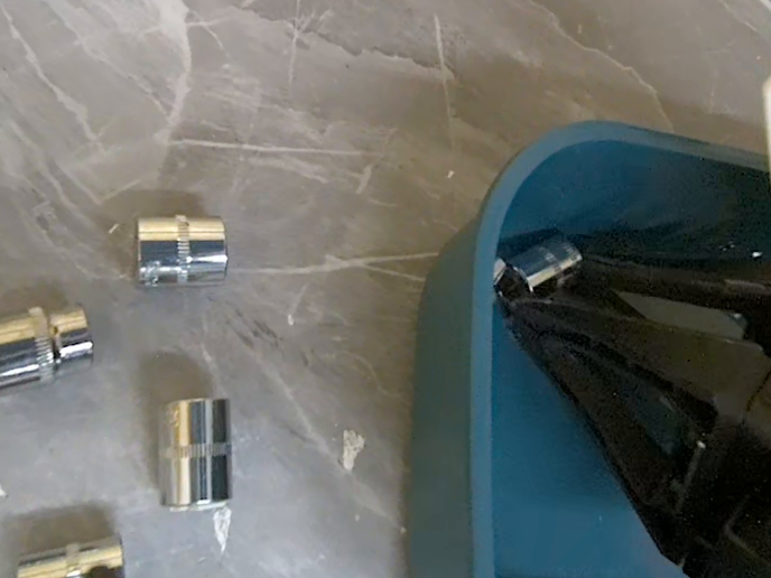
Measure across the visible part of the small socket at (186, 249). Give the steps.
Actual span ~ 2.5 cm
Edges: (136, 252), (226, 247)
Apparent span = sqrt((226 - 136)**2 + (252 - 247)**2) = 90 px
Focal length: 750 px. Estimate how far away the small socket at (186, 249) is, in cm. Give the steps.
Depth = focal length * actual span / apparent span = 750 * 2.5 / 90 = 20.8 cm
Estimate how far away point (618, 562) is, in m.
0.244
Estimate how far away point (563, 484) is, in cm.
24.5
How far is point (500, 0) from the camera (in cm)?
29.6
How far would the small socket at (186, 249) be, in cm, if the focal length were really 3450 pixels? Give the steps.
Depth = focal length * actual span / apparent span = 3450 * 2.5 / 90 = 95.8 cm
